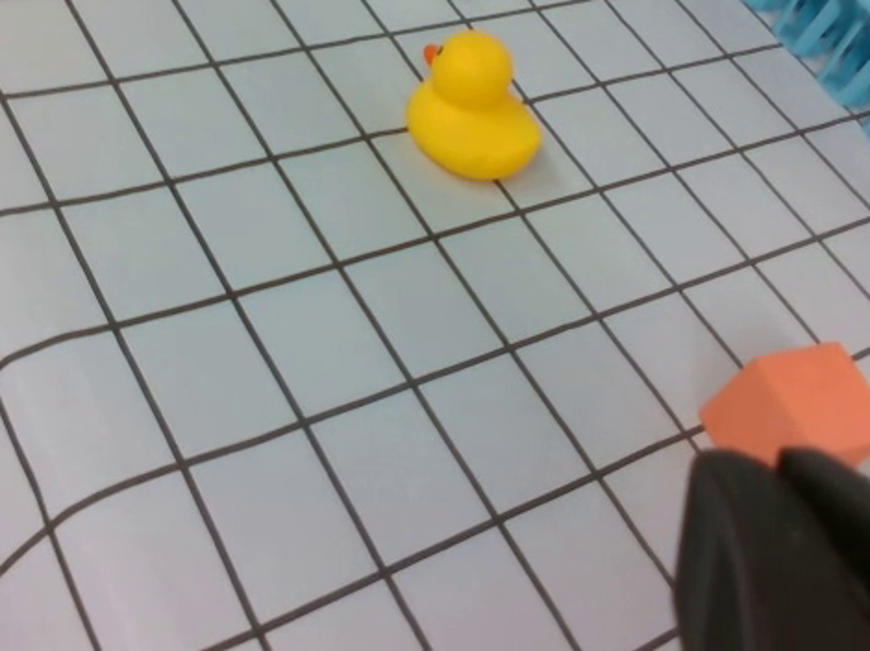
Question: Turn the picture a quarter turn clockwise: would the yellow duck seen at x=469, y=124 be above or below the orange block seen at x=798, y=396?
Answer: above

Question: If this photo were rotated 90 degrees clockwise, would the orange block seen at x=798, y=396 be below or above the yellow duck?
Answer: below

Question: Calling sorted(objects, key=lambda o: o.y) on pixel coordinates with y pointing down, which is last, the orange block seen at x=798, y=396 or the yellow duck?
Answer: the orange block

